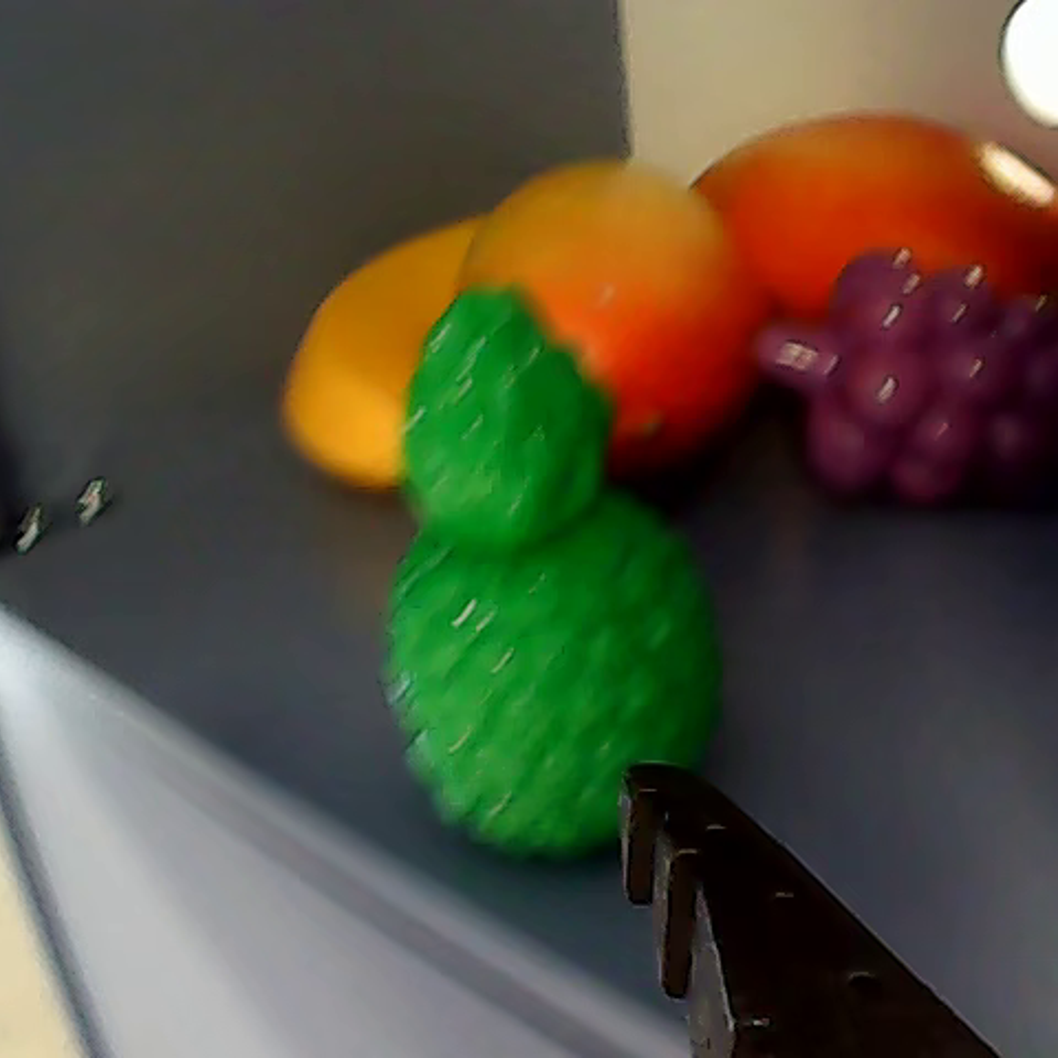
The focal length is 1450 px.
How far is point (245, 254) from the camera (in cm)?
33.9
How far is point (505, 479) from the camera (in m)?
0.173
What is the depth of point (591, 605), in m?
0.176
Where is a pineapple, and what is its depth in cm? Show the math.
Location: (552, 633)
Endpoints: (541, 853), (572, 358)
Apparent size = sqrt((572 - 541)**2 + (853 - 358)**2) = 496 px
True size ~ 6.4 cm
Depth = focal length * true size / apparent size = 1450 * 6.4 / 496 = 18.7 cm
